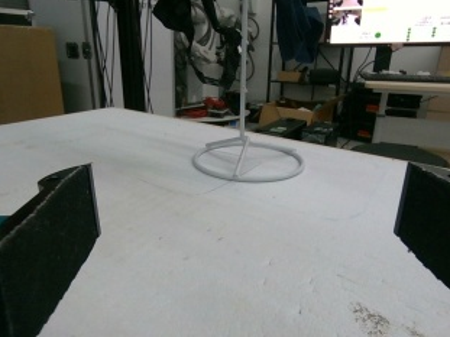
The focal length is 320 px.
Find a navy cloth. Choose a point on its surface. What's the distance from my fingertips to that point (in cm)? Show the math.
Where the fingertips would meet: at (237, 181), depth ≈ 11.2 cm
Navy cloth: at (298, 18), depth ≈ 26.2 cm
Ahead = object depth - fingertip depth = 26.2 - 11.2 = 15.0 cm
Right of the fingertips ≈ 6.3 cm
Down from the fingertips ≈ -12.8 cm
Total distance = √(ahead² + right² + down²) = √(15.0² + 6.3² + (-12.8)²) = 20.7 cm
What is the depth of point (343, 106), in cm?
274.0
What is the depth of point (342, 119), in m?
2.795
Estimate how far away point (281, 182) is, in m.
0.333
